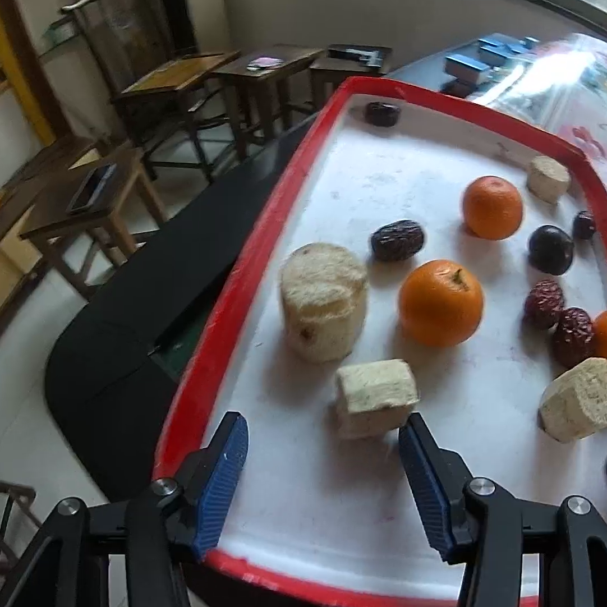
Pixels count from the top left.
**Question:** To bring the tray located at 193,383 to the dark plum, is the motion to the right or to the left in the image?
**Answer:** right

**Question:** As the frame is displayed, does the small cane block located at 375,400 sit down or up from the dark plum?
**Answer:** down

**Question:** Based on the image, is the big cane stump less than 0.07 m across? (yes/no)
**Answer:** yes

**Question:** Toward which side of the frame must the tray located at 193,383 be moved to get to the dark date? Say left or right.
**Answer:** right

